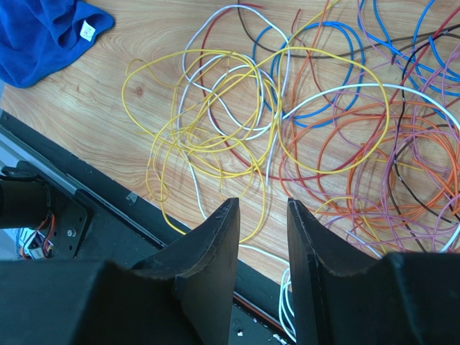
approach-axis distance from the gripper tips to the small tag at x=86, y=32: 0.339 m
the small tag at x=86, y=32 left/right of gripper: left
